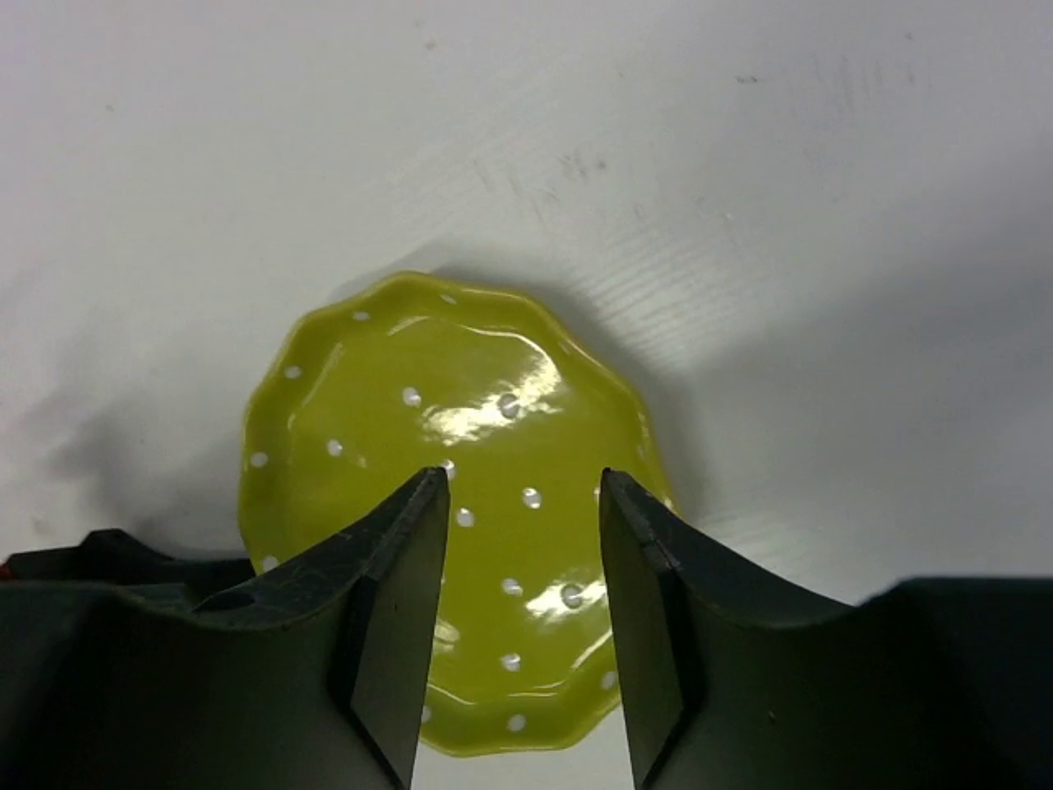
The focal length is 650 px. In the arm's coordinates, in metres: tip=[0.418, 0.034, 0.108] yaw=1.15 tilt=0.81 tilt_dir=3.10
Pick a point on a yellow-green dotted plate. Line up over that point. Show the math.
Yellow-green dotted plate: pixel (425, 371)
Going straight down, the gripper lands at: (619, 419)
Error right in the image ≈ -0.079 m
Error up in the image ≈ 0.016 m
Image right, in the arm's axes = (cos(yaw), sin(yaw)) = (cos(1.15), sin(1.15)) = (0.408, 0.913)
Image up, in the arm's axes = (-sin(yaw), cos(yaw)) = (-0.913, 0.408)
Move = error right × image right + error up × image up = -0.079 × (0.408, 0.913) + 0.016 × (-0.913, 0.408) = (-0.047, -0.066) m
Goal = tip + move = (0.418, 0.034) + (-0.047, -0.066) = (0.371, -0.032) m
Length of the move = √((-0.047)² + (-0.066)²) = 0.081 m
Already lined up (within 0.02 m)? 0.081 ≥ 0.02, so no
